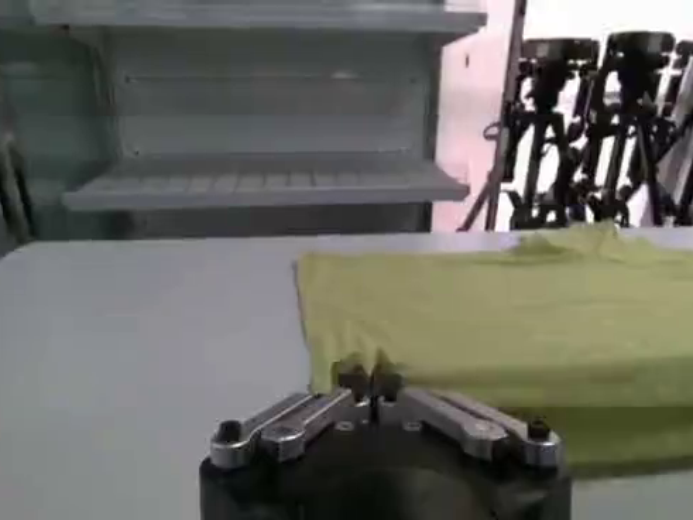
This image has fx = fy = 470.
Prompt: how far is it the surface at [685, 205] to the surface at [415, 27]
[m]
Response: 1.03 meters

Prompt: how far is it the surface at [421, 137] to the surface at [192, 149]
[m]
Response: 0.67 meters

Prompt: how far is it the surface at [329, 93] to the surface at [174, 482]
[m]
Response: 1.23 meters

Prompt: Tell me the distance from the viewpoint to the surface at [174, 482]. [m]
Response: 0.24 meters

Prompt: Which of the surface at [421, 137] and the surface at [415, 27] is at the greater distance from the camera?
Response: the surface at [421, 137]

